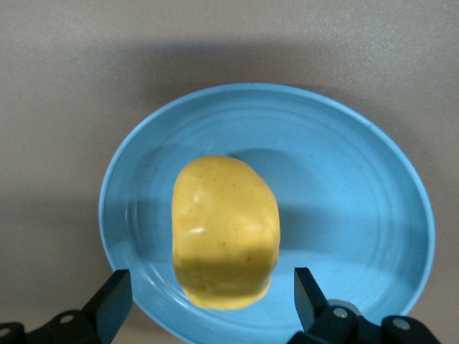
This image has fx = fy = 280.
In the wrist view, the vertical jog that puts the tool tip in line with the lumpy yellow potato is 1.7 in up.
The separation between the fingertips and the blue plate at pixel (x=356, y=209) measures 3.7 in.
Measured left/right from the fingertips, the lumpy yellow potato sits 0.3 in to the right.
